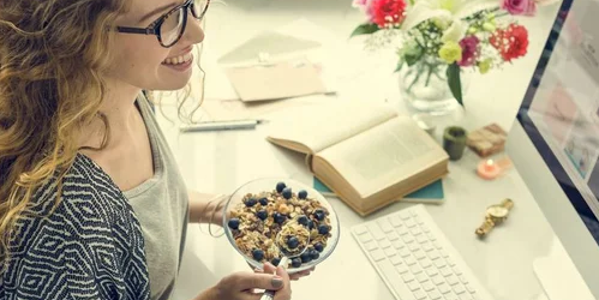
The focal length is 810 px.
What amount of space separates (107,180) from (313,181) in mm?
507

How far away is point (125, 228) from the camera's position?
1147mm

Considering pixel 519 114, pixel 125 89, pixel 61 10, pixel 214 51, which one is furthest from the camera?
pixel 214 51

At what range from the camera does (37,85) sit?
3.59 ft

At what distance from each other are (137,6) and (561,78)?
685 millimetres

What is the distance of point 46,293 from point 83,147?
8.3 inches

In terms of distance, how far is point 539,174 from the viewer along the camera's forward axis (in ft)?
4.43

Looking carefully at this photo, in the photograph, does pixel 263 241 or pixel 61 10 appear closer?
pixel 61 10

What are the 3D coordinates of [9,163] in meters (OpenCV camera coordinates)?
(-0.40, 0.02, 1.13)

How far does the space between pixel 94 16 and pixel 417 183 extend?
73cm

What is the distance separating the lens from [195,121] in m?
1.68

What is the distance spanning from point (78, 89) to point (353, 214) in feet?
1.97

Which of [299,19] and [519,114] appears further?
[299,19]

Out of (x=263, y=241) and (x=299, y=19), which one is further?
(x=299, y=19)

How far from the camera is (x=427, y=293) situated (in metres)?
1.33

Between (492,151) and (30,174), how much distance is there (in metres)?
0.92

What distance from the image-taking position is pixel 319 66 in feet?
6.08

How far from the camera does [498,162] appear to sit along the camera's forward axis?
5.27ft

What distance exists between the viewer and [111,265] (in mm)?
1119

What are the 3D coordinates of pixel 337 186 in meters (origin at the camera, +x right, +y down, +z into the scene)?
(0.07, 0.07, 1.51)

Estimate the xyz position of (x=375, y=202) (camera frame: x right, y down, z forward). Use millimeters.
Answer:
(139, 96, 1477)

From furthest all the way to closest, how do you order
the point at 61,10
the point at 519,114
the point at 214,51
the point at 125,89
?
the point at 214,51
the point at 519,114
the point at 125,89
the point at 61,10

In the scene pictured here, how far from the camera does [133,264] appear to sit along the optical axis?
3.84ft
